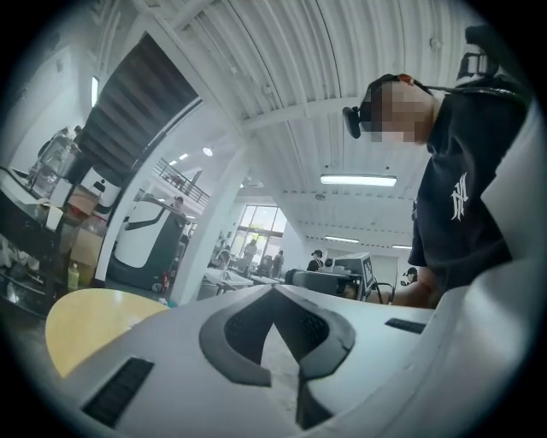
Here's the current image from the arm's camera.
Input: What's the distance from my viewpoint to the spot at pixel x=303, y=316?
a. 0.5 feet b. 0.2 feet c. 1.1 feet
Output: b
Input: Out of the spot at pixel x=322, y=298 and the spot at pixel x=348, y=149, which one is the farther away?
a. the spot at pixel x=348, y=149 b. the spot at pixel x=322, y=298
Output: a
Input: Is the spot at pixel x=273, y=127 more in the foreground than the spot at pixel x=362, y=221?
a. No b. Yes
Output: b
